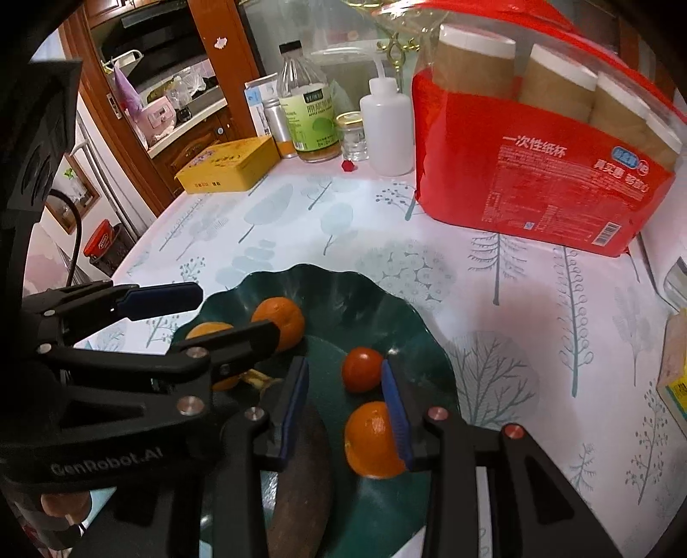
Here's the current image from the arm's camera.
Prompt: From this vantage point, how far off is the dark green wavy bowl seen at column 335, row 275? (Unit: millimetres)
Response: 204 millimetres

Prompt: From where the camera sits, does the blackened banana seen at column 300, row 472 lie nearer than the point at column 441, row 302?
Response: yes

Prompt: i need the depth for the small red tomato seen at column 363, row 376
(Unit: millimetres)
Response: 157 millimetres

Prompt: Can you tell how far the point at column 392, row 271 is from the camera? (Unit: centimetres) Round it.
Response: 23 centimetres

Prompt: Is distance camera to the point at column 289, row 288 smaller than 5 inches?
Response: no

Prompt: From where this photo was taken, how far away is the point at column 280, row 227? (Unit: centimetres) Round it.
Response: 29 centimetres

